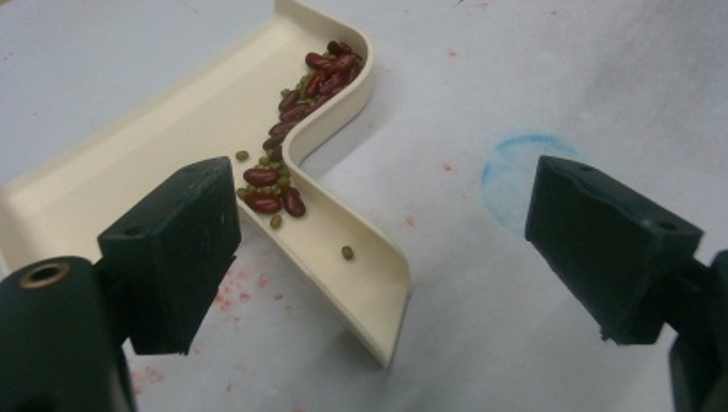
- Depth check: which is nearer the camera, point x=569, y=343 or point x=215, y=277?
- point x=215, y=277
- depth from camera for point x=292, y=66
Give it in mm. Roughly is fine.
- ~207 millimetres
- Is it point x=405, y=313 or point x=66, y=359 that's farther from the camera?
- point x=405, y=313
